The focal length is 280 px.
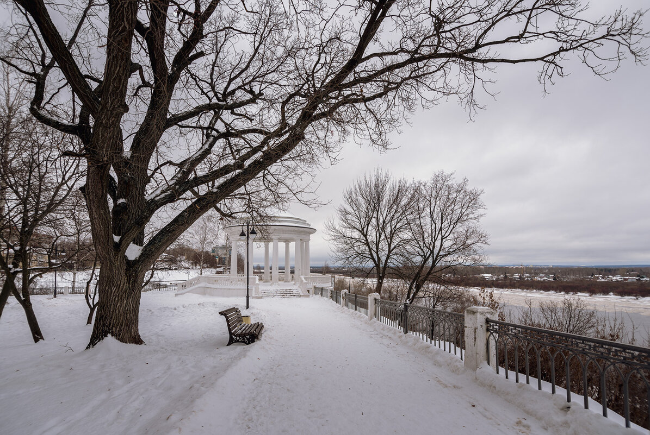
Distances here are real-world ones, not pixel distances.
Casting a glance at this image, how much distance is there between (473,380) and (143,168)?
7835mm

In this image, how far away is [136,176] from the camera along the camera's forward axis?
247 inches

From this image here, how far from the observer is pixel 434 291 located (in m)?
20.9

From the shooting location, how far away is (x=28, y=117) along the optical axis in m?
6.88

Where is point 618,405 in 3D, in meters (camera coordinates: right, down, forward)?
(7.55, 4.83, 7.07)

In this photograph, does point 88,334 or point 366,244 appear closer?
point 88,334

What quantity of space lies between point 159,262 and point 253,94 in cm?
1064

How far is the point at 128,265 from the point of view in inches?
237

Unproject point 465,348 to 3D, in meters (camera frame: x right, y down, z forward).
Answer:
(2.65, 2.48, 5.18)

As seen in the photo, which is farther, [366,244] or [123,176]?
[366,244]

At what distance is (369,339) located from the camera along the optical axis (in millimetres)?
7934

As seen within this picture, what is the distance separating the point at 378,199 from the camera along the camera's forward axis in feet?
65.4

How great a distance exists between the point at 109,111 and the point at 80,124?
1.25 meters

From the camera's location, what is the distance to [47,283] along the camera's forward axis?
3066cm

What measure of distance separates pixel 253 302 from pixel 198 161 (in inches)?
503

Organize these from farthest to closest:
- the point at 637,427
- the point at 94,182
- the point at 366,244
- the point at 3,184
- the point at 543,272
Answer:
the point at 543,272
the point at 366,244
the point at 3,184
the point at 94,182
the point at 637,427

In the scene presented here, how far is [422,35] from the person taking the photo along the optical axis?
5371 millimetres

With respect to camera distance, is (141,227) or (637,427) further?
(141,227)

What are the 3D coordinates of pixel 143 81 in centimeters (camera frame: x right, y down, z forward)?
(-440, -330, 669)

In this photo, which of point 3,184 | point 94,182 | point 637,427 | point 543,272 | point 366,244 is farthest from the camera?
point 543,272

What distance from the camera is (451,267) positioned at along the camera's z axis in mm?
19172

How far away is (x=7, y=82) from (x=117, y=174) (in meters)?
4.71

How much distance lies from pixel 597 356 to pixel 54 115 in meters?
10.3
